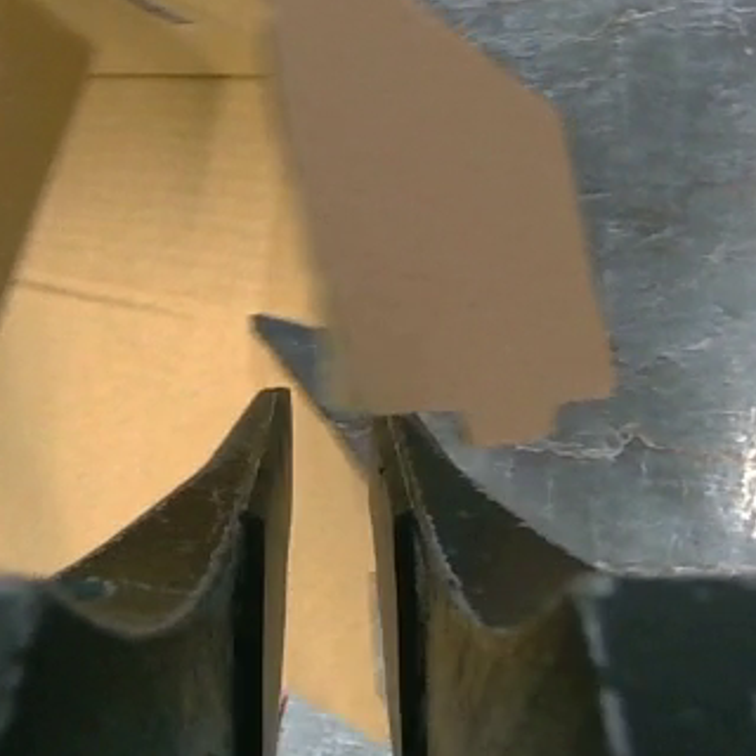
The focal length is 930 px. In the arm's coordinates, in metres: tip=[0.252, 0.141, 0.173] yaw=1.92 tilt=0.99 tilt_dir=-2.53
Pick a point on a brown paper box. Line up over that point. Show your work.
Brown paper box: pixel (27, 114)
Going straight down, the gripper lands at: (512, 379)
Offset right in the image ~ -0.033 m
Offset up in the image ~ 0.044 m
Image right, in the arm's axes = (cos(yaw), sin(yaw)) = (cos(1.92), sin(1.92)) = (-0.342, 0.940)
Image up, in the arm's axes = (-sin(yaw), cos(yaw)) = (-0.940, -0.342)
Move = offset right * image right + offset up * image up = -0.033 * (-0.342, 0.940) + 0.044 * (-0.940, -0.342) = (-0.030, -0.046) m
Target = tip + move = (0.252, 0.141) + (-0.030, -0.046) = (0.222, 0.095) m
Distance to move = sqrt((-0.030)**2 + (-0.046)**2) = 0.055 m
Lined up before the move (within 0.02 m)? 0.055 >= 0.02, so no
